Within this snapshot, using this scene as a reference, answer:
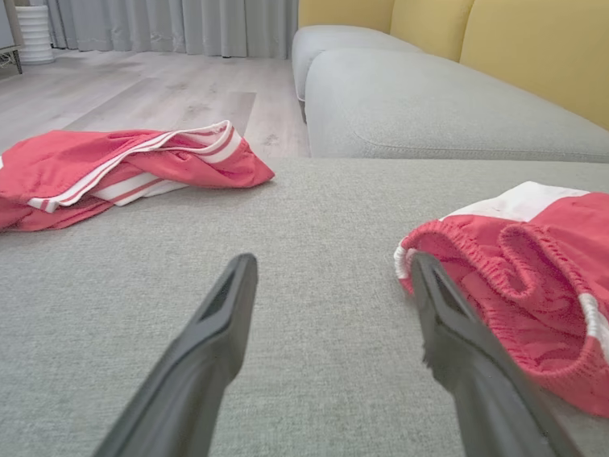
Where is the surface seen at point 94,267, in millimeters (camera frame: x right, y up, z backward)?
(-132, -25, -256)

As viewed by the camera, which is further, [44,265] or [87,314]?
[44,265]

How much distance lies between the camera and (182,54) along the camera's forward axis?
3476mm

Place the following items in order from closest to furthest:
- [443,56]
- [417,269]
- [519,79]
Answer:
[417,269] < [519,79] < [443,56]

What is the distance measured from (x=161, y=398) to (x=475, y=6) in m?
1.77

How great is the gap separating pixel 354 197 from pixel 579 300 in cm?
19.6

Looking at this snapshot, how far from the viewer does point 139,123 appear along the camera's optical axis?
175.8cm

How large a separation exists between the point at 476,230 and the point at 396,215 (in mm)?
99

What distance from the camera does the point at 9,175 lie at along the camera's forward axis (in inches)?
12.06

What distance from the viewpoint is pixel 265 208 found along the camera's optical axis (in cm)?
32.3

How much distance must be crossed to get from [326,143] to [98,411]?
0.75 m

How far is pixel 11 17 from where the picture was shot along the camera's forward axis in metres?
2.44

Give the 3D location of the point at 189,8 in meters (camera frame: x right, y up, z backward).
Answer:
(-0.957, 1.847, -3.367)

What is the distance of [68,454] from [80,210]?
0.642 ft

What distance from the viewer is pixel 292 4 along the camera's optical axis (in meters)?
3.39

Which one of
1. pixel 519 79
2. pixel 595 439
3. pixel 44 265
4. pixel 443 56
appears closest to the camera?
pixel 595 439

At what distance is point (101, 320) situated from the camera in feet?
0.72

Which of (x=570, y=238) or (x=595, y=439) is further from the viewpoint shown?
(x=570, y=238)

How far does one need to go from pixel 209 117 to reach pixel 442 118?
4.672 feet

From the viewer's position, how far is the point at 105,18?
3.38 metres

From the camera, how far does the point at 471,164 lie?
0.45 m

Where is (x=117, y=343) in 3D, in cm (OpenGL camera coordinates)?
(-9.5, -5.9, -20.5)

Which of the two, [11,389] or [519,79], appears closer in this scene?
[11,389]
